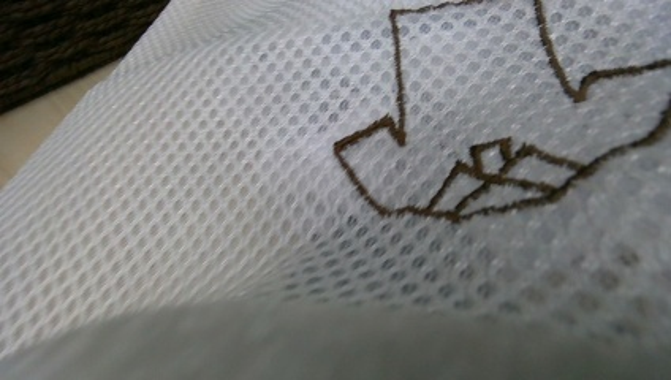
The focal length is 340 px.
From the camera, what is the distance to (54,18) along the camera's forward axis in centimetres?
18.1

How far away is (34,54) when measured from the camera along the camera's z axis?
0.182 meters

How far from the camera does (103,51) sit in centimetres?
20.6

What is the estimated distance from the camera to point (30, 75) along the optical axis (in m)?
0.186

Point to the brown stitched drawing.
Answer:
(483,159)

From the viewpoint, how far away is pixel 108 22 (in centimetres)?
20.0

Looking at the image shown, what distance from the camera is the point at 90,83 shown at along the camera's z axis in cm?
20.5

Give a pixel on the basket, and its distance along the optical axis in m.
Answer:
(64, 40), 0.188 m

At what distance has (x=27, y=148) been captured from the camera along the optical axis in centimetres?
17.6
